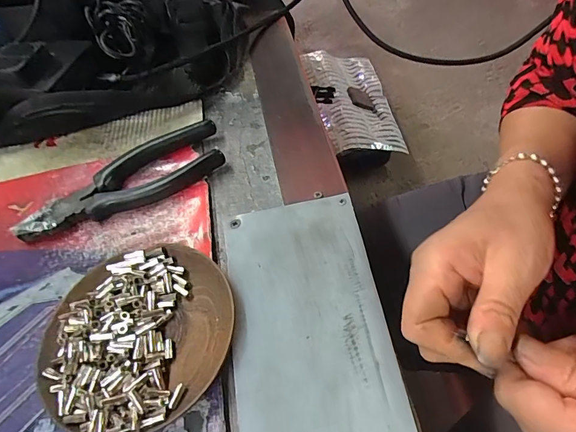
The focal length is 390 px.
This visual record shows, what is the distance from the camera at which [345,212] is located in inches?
11.06

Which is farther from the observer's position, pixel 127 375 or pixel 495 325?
pixel 127 375

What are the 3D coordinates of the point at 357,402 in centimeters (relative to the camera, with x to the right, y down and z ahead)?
(3.8, 10.2, 21.0)

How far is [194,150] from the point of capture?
0.349 meters

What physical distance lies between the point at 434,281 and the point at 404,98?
115.6 cm

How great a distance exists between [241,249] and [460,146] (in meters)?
1.034

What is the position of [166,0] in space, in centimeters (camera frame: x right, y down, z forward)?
(-11.3, -20.3, 38.9)

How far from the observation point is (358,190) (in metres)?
1.082

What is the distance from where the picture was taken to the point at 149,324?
251mm

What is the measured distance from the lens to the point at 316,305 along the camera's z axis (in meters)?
0.245

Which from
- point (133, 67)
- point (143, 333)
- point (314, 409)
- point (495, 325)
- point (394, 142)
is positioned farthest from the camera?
point (394, 142)

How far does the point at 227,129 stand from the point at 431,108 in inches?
41.41

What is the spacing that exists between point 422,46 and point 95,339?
59.34 inches

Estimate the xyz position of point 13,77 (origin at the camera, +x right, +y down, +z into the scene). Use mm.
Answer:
(-226, -114, 350)

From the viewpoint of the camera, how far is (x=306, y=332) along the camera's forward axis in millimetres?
236

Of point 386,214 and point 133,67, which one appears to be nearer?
point 133,67

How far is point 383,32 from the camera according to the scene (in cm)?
147.4

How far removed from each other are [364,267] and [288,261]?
51 mm

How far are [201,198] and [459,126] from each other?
1095mm

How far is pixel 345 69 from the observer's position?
4.083ft

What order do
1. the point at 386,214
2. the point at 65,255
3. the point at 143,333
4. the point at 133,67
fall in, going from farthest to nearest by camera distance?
the point at 386,214, the point at 133,67, the point at 65,255, the point at 143,333

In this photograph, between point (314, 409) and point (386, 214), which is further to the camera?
point (386, 214)

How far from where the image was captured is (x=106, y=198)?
311mm
